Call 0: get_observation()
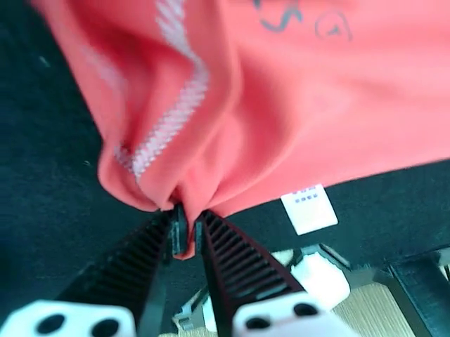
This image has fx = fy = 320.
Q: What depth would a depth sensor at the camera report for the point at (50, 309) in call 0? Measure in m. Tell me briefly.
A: It's 0.072 meters away.
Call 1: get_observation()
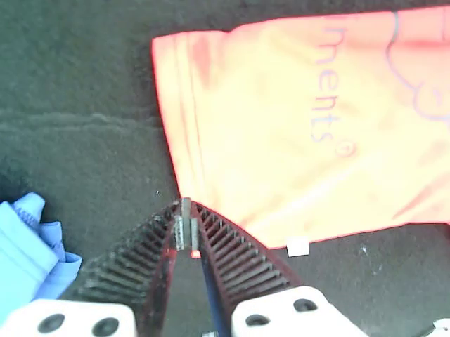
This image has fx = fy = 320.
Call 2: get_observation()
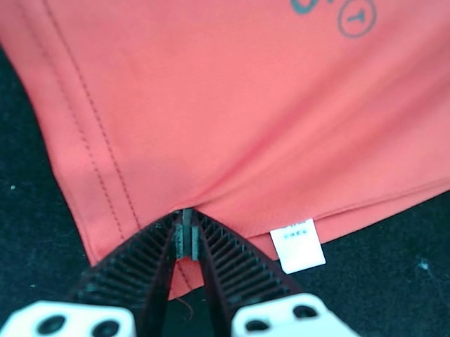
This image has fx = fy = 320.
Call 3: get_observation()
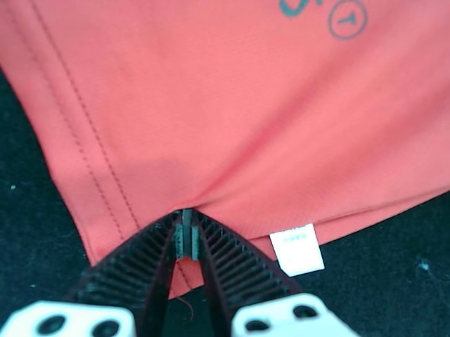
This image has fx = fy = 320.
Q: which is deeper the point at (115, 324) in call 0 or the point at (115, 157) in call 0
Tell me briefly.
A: The point at (115, 157) in call 0.
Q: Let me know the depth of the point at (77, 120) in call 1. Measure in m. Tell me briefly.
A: I'd say 0.177 meters.
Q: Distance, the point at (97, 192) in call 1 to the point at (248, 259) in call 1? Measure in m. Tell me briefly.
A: I'd say 0.130 meters.
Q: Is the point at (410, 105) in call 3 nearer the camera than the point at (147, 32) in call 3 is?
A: no
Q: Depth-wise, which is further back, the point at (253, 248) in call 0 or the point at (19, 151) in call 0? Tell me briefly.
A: The point at (19, 151) in call 0 is the farther one.
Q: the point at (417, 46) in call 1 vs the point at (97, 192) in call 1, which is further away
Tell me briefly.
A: It would be the point at (97, 192) in call 1.
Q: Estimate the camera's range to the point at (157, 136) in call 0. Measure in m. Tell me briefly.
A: That's 0.120 meters.
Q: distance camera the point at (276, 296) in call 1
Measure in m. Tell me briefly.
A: Its depth is about 0.081 meters.
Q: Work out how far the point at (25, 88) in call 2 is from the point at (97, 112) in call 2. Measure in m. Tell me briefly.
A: Roughly 0.026 meters in a straight line.
